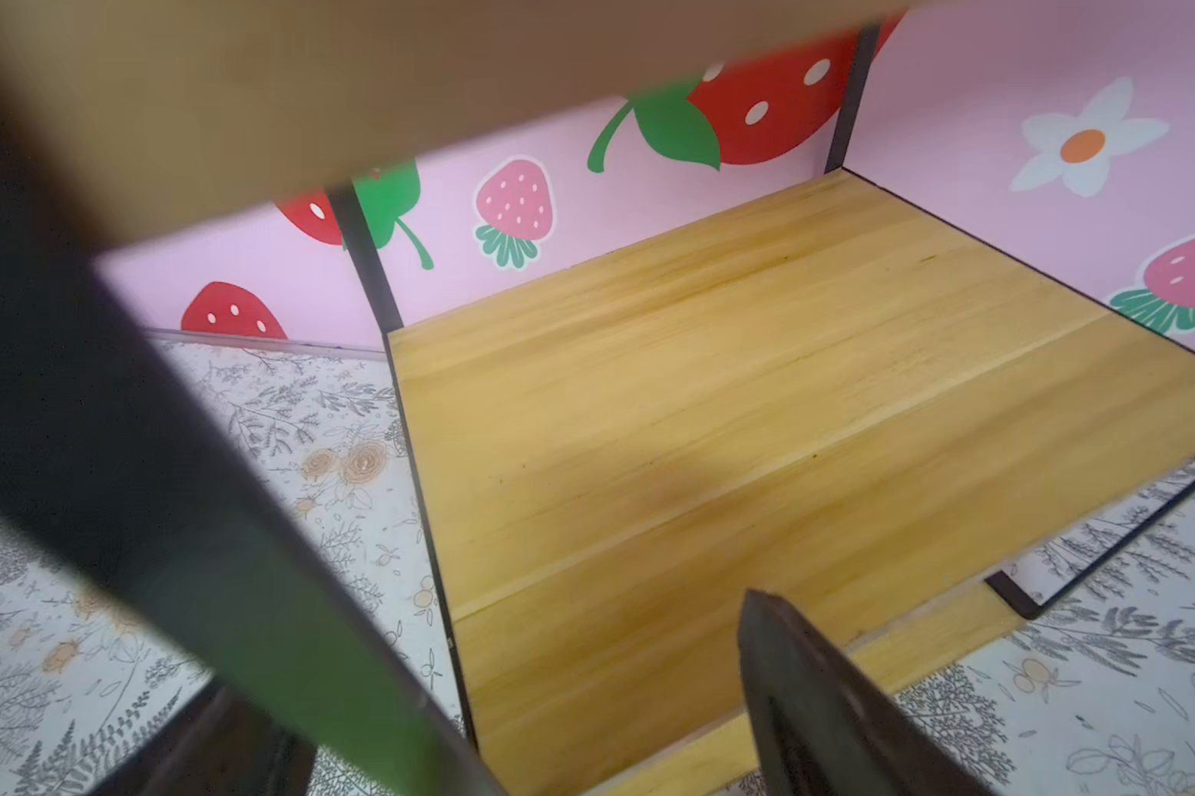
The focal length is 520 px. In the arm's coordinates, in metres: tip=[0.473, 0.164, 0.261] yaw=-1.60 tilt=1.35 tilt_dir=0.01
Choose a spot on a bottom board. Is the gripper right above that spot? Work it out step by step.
Bottom board: at (760, 404)
Going straight down, the gripper lands at: (574, 753)
Offset right in the picture ≈ 0.082 m
Offset up in the picture ≈ 0.105 m
Picture right, in the arm's axes = (cos(yaw), sin(yaw)) = (cos(-1.60), sin(-1.60)) = (-0.029, -1.000)
Picture up, in the arm's axes = (-sin(yaw), cos(yaw)) = (1.000, -0.029)
Move = offset right · picture right + offset up · picture up = 0.082 · (-0.029, -1.000) + 0.105 · (1.000, -0.029) = (0.103, -0.085) m
New position = tip + move = (0.473, 0.164) + (0.103, -0.085) = (0.576, 0.079) m
Distance to move = √(0.103² + (-0.085)²) = 0.134 m
Lined up (within 0.02 m)? 0.134 ≥ 0.02, so no
